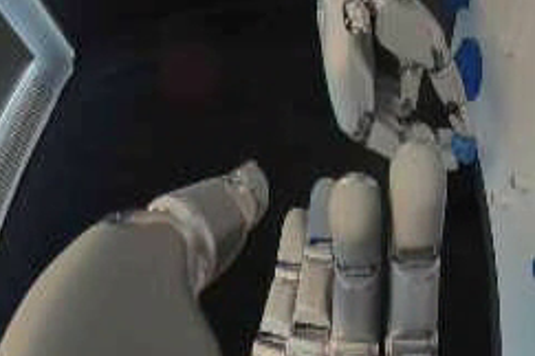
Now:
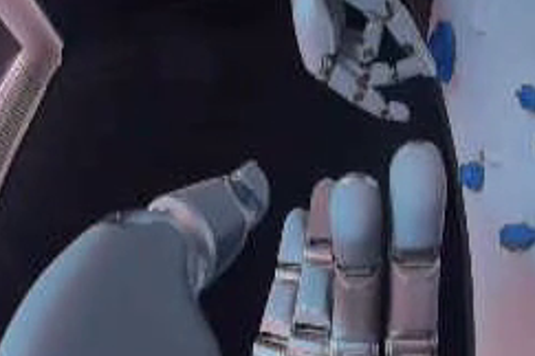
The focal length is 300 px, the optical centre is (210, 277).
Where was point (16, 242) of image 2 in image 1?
[29, 252]
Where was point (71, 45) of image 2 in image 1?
[83, 55]
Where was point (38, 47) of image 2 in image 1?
[50, 56]
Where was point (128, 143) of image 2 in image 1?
[143, 154]
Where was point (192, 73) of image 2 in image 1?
[207, 84]
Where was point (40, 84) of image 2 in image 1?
[53, 93]
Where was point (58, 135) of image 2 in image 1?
[71, 144]
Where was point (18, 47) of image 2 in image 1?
[30, 56]
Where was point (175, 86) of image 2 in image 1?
[190, 97]
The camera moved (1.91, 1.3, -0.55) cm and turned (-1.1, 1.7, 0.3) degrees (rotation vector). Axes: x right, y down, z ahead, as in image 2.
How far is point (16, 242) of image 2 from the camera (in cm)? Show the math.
Same point in image 1: (29, 252)
Lens distortion: too large to triangulate
Depth by eye ≈ 96.3 cm
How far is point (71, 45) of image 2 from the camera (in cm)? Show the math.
Same point in image 1: (83, 55)
Lens distortion: too large to triangulate
Depth by eye ≈ 119.5 cm
